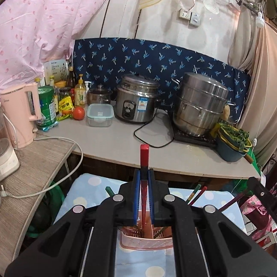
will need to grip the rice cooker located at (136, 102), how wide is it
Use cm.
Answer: 21.7 cm
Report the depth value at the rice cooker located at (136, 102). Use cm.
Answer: 66.4 cm
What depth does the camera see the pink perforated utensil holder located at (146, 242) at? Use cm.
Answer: 20.0 cm
